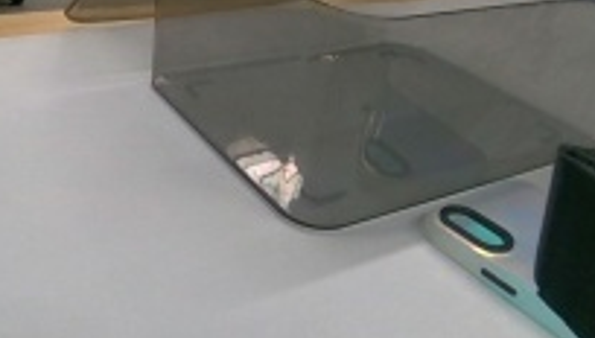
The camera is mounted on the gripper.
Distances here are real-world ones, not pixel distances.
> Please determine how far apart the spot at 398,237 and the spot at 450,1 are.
23.5 centimeters
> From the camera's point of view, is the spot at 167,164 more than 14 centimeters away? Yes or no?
yes
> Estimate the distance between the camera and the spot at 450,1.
46.2 centimeters
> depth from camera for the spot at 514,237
30.2 centimeters
